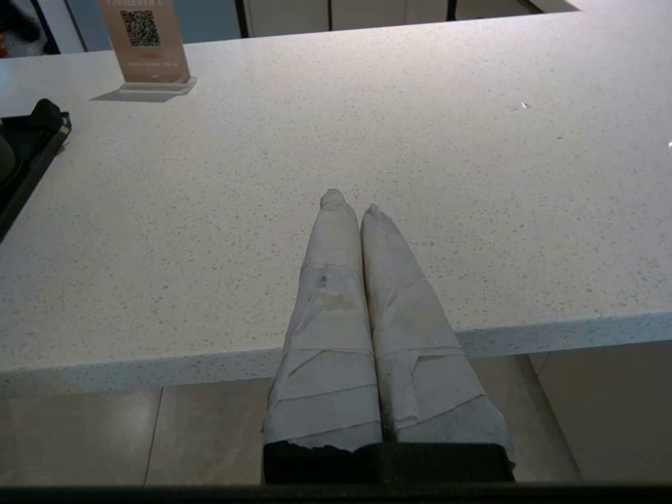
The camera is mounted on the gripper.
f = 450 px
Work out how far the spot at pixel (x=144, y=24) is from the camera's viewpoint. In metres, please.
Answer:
approx. 0.560 metres
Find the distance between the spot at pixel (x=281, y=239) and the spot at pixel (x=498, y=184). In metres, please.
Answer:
approx. 0.210 metres
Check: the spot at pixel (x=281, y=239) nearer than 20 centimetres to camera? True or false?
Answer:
false
